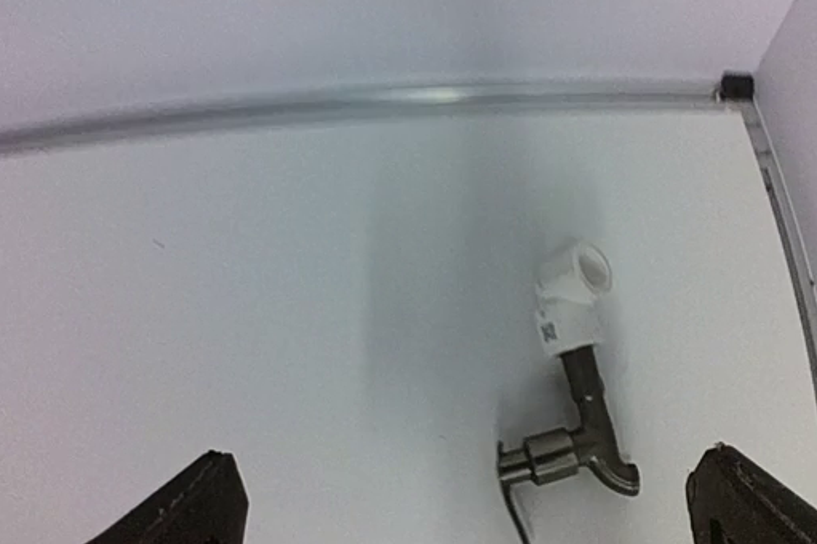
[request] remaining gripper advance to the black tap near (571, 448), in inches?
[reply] 5 in from the fingertips.
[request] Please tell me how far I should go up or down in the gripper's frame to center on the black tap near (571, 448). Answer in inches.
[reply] Move the gripper 6 in down.
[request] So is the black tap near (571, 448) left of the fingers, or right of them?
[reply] Right for the black tap near (571, 448).
